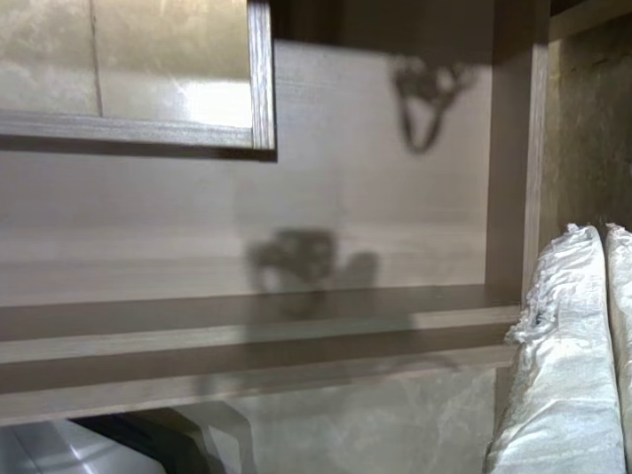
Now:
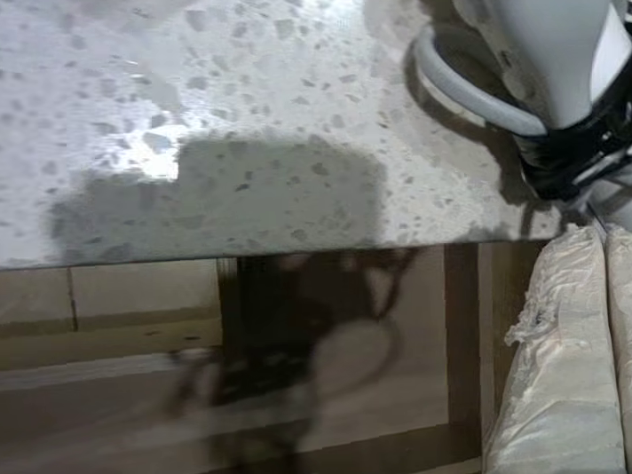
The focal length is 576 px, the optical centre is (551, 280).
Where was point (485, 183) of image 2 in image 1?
out of view
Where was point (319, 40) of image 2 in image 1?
out of view
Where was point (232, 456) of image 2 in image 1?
[256, 283]
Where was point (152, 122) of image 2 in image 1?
out of view
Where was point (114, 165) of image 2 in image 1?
out of view
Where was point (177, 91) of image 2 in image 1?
out of view
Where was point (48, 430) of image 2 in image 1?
[65, 223]
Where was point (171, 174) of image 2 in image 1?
out of view
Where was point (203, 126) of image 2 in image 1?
out of view
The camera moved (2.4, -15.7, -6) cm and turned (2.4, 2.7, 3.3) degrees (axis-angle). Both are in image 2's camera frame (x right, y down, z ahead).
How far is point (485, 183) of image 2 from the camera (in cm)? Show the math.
Match in image 1: out of view, so can't triangulate
Depth ≈ 18.1 cm
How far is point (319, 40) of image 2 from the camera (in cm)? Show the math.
Match in image 1: out of view, so can't triangulate
Depth ≈ 15.1 cm
